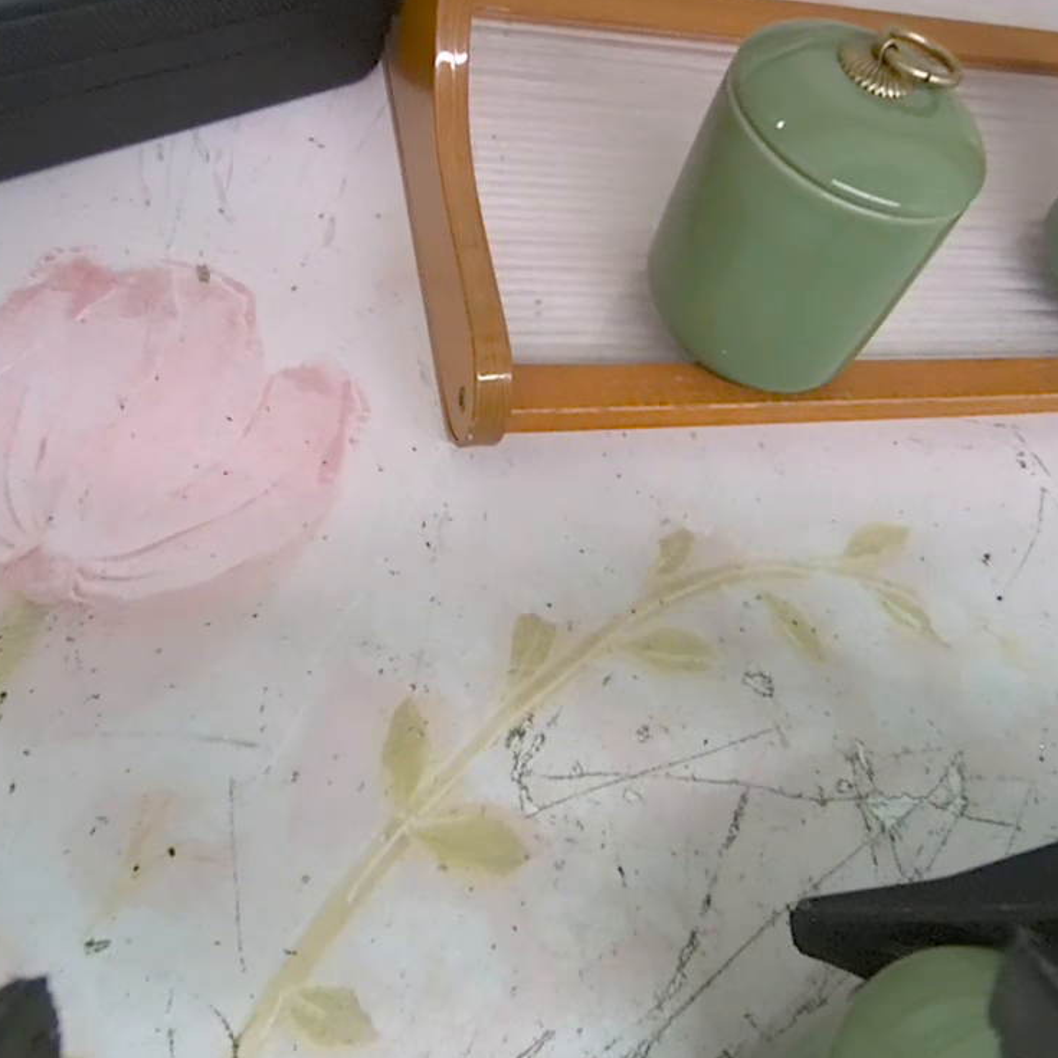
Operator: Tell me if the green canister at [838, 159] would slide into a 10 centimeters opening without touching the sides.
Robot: Yes
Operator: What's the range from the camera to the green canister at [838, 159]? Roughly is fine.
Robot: 0.24 meters
